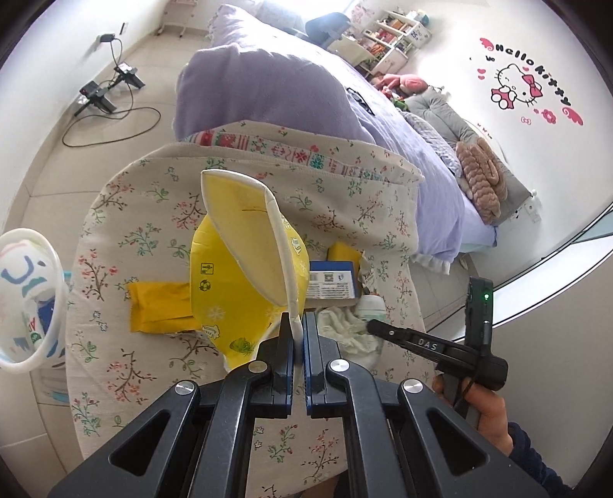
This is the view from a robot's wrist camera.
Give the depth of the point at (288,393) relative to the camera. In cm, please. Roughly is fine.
7
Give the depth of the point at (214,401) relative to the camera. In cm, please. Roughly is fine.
6
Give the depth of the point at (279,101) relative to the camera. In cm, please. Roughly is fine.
26
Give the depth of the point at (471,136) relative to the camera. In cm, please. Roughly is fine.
152
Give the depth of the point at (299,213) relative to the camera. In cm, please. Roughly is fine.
34
